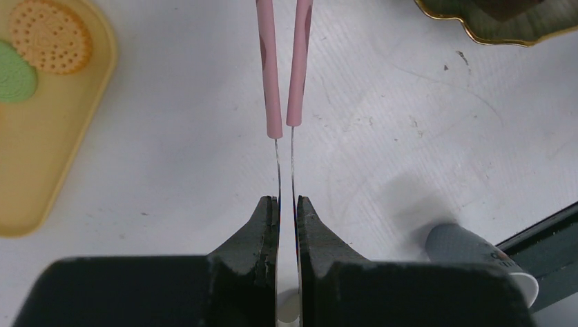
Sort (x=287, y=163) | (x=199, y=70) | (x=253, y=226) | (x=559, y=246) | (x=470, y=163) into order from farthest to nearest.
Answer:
(x=559, y=246) → (x=470, y=163) → (x=287, y=163) → (x=199, y=70) → (x=253, y=226)

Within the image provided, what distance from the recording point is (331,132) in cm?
27.1

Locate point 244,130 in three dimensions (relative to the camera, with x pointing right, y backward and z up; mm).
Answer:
(-39, -261, 29)

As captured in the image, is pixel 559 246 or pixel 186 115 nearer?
pixel 186 115

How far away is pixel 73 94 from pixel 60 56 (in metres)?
0.03

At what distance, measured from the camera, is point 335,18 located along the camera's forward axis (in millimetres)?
233

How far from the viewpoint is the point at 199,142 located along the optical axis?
0.859 ft

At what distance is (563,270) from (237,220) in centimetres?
42.9

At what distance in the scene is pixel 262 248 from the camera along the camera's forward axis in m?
0.08

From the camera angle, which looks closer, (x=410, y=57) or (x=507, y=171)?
(x=410, y=57)

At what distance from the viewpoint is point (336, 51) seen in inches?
9.57

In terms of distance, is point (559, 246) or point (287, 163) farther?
point (559, 246)

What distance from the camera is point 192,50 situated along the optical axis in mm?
231

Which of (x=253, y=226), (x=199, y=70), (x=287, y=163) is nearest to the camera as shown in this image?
(x=253, y=226)

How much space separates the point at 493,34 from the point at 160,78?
0.25m

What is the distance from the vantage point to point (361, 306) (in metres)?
0.03

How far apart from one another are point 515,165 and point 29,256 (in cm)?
49.8

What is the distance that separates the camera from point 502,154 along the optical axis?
30.0cm

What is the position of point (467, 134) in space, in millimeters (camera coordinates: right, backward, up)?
(174, -287, 28)

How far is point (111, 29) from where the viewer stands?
0.22 metres

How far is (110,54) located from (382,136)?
0.23 metres

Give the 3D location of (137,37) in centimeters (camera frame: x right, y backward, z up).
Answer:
(-11.3, -22.4, 9.4)

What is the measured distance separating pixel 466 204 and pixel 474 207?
1.2cm
